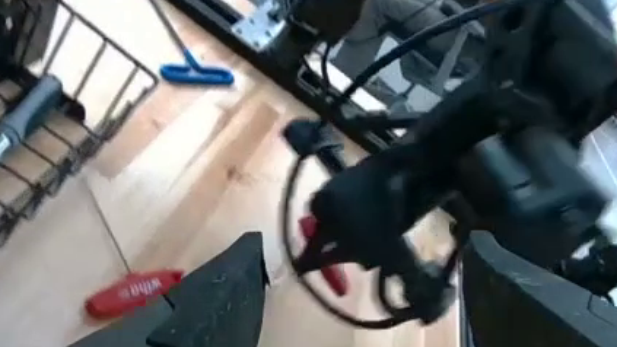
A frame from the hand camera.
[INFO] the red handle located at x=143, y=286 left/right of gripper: Left
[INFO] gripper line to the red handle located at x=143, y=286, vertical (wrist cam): 5.5 in down
